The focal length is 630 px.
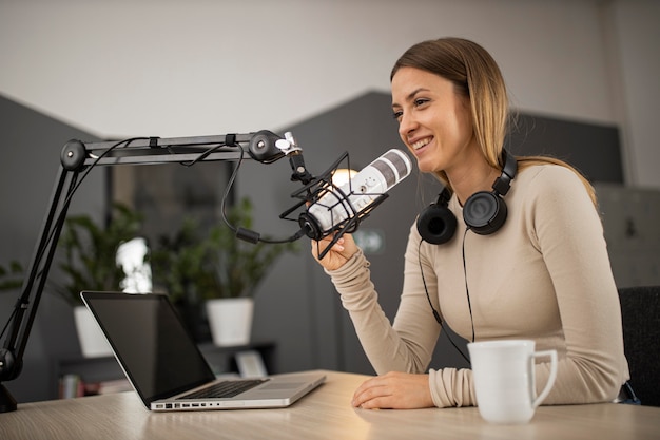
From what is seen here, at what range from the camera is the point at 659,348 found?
4.17 feet

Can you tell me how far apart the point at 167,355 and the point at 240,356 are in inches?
78.5

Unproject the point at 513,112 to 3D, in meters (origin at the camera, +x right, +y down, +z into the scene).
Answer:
(1.09, -0.64, 3.74)

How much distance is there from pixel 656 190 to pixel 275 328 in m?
2.53

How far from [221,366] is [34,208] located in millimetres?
1215

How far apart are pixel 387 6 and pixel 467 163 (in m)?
3.65

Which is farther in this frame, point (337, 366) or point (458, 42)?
point (337, 366)

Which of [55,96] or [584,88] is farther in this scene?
[584,88]

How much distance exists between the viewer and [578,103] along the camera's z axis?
5.25 metres

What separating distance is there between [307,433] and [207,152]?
19.2 inches

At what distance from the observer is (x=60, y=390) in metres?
2.57

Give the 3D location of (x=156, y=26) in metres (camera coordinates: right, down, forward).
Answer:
(-1.10, -1.22, 3.98)

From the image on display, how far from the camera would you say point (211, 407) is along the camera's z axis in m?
1.05

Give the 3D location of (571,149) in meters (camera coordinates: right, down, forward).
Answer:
(1.53, -0.45, 3.99)

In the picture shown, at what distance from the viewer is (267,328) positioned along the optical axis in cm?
353

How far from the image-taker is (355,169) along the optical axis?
2994mm

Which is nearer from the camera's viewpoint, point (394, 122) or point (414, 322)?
point (414, 322)

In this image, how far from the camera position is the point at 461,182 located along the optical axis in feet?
4.61

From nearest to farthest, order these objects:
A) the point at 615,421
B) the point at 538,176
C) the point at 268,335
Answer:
1. the point at 615,421
2. the point at 538,176
3. the point at 268,335

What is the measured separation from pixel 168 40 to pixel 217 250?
58.9 inches

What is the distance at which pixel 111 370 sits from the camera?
279 centimetres

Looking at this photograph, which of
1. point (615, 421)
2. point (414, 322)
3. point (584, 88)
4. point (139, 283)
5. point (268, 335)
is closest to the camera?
point (615, 421)

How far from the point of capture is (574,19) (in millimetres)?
5355
